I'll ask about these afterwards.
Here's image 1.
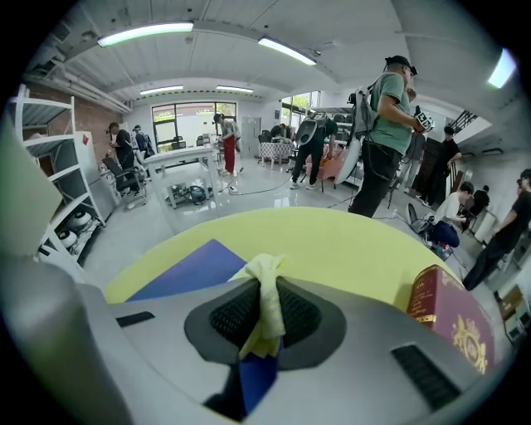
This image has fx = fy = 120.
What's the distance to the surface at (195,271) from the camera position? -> 0.12 metres
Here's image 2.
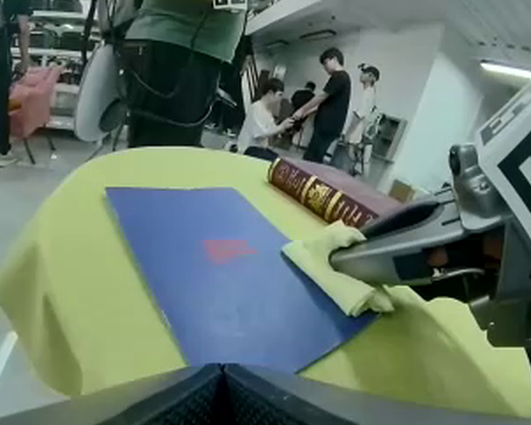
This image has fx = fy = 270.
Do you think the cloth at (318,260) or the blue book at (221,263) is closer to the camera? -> the blue book
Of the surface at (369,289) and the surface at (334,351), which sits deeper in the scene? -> the surface at (369,289)
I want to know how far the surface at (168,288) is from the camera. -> 0.14 metres
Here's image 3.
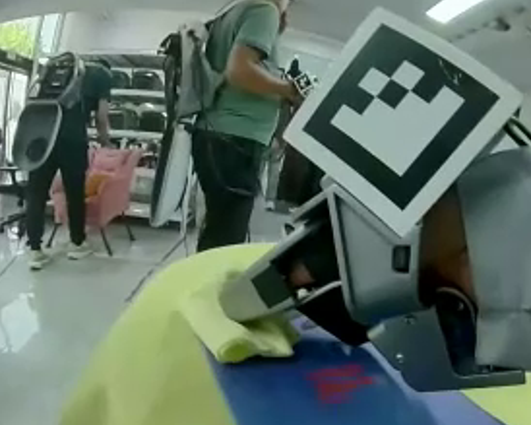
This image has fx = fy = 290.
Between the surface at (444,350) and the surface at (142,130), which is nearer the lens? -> the surface at (444,350)
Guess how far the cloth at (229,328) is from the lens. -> 0.18 metres
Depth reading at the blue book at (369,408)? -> 0.13 metres
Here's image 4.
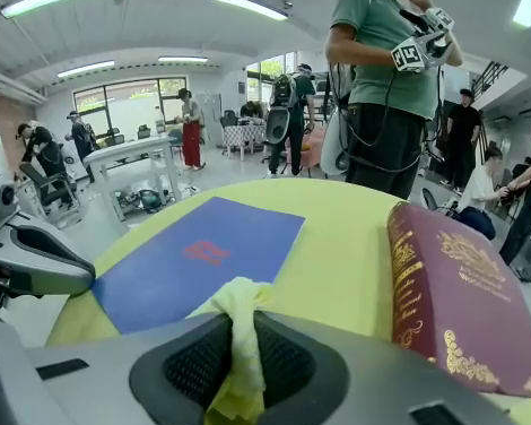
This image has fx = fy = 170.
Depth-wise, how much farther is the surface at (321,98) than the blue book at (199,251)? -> 3.08 metres
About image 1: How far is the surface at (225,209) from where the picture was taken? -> 1.71 metres
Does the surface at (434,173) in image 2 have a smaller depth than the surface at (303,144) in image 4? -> no
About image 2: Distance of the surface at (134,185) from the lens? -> 0.25 metres
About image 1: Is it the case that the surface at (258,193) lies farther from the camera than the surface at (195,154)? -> yes
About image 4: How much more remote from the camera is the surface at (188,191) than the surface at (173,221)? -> 2.08 metres
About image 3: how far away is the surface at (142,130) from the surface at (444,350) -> 3.70 metres
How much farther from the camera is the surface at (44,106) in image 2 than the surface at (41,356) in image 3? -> 0.88 metres
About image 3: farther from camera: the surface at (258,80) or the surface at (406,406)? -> the surface at (258,80)
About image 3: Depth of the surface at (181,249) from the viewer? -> 2.80 metres
